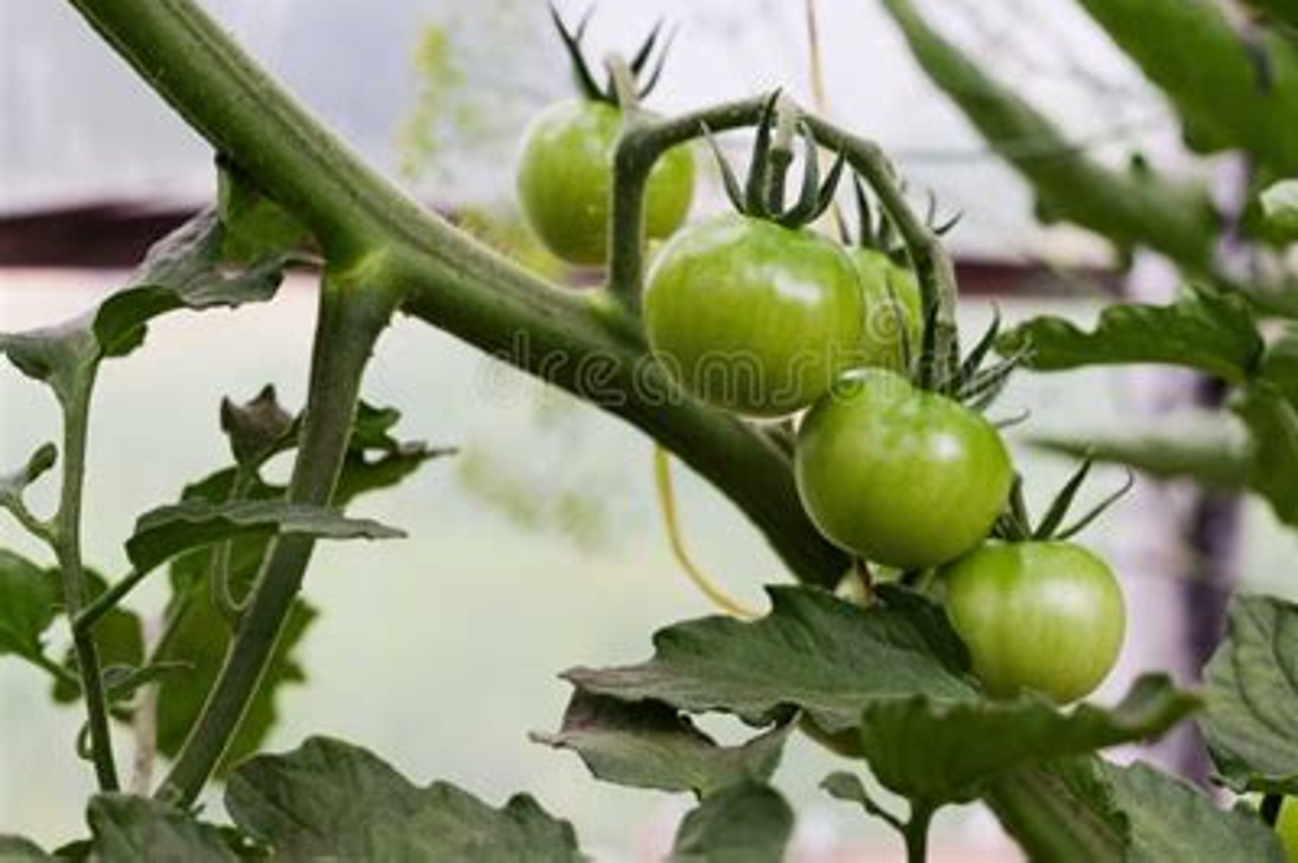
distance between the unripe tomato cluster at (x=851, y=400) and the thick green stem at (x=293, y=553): 11.0 cm
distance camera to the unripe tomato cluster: 60.3 cm
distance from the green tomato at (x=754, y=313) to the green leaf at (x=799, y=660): 6.8 cm
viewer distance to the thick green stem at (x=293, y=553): 59.0 cm
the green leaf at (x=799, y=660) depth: 57.6 cm
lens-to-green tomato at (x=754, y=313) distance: 59.6 cm
